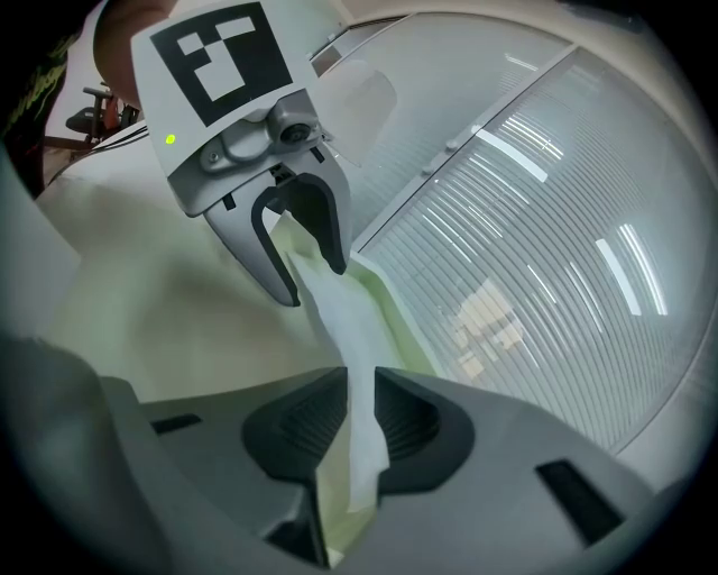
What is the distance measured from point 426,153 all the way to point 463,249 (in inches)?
10.90

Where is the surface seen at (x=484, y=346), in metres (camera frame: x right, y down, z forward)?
(0.275, 0.133, 0.312)

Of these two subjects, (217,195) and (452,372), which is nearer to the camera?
(217,195)

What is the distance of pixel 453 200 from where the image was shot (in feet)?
1.133

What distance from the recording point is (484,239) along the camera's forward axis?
31.6 centimetres

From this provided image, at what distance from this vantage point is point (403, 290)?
412mm

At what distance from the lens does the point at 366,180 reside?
1.507ft

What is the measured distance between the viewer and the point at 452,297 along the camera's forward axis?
353 mm

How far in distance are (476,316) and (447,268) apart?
12.3 centimetres

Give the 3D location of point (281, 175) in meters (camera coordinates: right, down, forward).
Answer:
(-0.052, -0.075, 0.097)

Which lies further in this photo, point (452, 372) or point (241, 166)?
point (452, 372)

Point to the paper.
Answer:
(357, 403)

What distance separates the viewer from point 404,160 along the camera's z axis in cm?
39.7

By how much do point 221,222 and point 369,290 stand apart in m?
0.250

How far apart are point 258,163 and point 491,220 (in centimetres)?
42.4

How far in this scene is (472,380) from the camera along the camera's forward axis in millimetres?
320

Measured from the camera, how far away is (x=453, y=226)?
34.9cm
